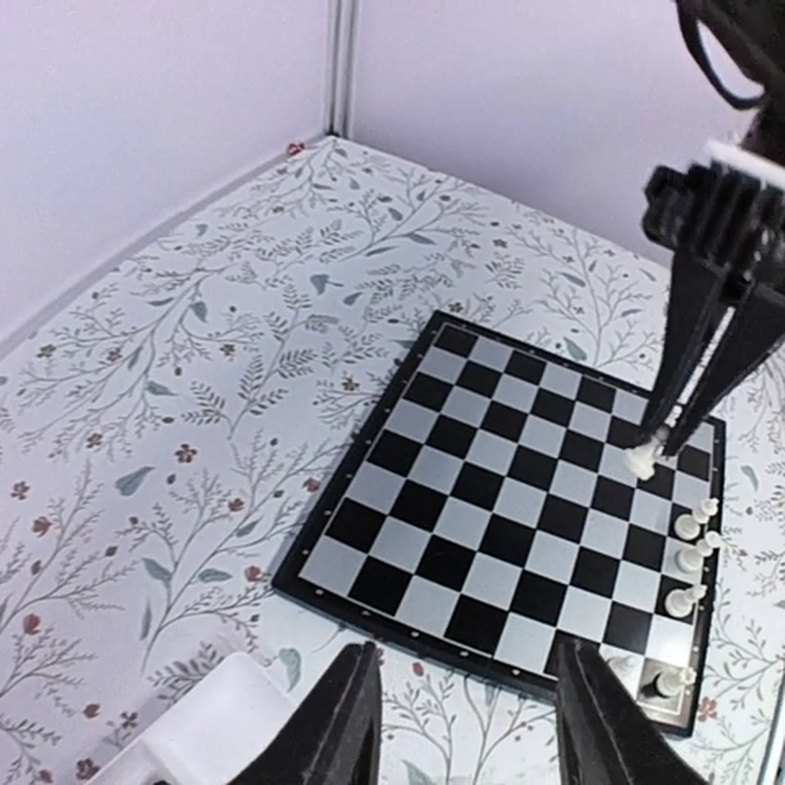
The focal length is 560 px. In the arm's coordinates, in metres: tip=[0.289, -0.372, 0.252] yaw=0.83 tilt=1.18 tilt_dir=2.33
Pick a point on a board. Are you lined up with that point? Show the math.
Board: pixel (481, 532)
Spot straight below the gripper: (396, 751)
Offset right in the picture: about 0.047 m
Offset up in the picture: about 0.144 m
Picture right, in the arm's axes = (cos(yaw), sin(yaw)) = (cos(0.83), sin(0.83)) = (0.675, 0.738)
Picture up, in the arm's axes = (-sin(yaw), cos(yaw)) = (-0.738, 0.675)
Move = offset right * picture right + offset up * picture up = 0.047 * (0.675, 0.738) + 0.144 * (-0.738, 0.675) = (-0.075, 0.132) m
Target = tip + move = (0.289, -0.372) + (-0.075, 0.132) = (0.214, -0.240) m
Distance to move = sqrt((-0.075)^2 + 0.132^2) = 0.152 m
Lined up (within 0.02 m)? 0.152 >= 0.02, so no
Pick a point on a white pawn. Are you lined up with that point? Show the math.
White pawn: pixel (681, 601)
Spot straight below the gripper: (396, 751)
Offset right in the picture: about 0.183 m
Offset up in the picture: about 0.094 m
Picture right, in the arm's axes = (cos(yaw), sin(yaw)) = (cos(0.83), sin(0.83)) = (0.675, 0.738)
Picture up, in the arm's axes = (-sin(yaw), cos(yaw)) = (-0.738, 0.675)
Move = offset right * picture right + offset up * picture up = 0.183 * (0.675, 0.738) + 0.094 * (-0.738, 0.675) = (0.054, 0.199) m
Target = tip + move = (0.289, -0.372) + (0.054, 0.199) = (0.343, -0.173) m
Distance to move = sqrt(0.054^2 + 0.199^2) = 0.206 m
Lined up (within 0.02 m)? 0.206 >= 0.02, so no
